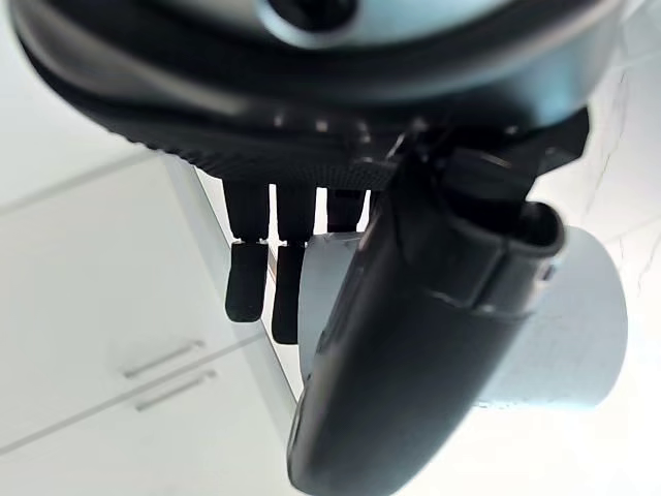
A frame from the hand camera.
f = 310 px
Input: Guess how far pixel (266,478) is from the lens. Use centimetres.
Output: 59.2 centimetres, roughly.
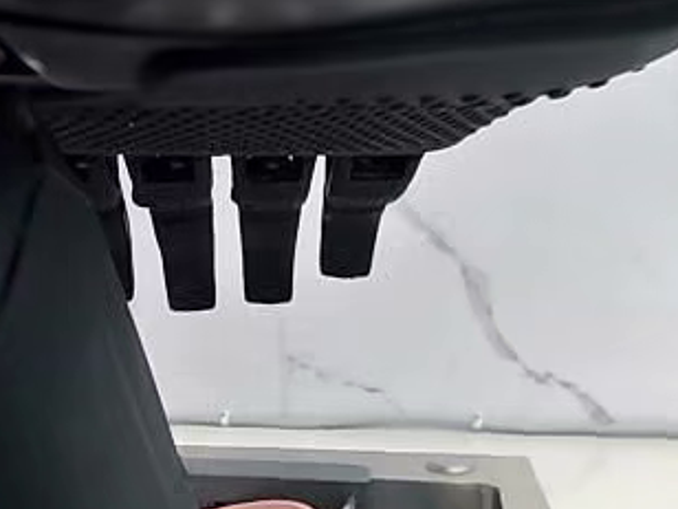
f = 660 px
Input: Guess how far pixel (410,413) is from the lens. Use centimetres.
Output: 59.3 centimetres, roughly.
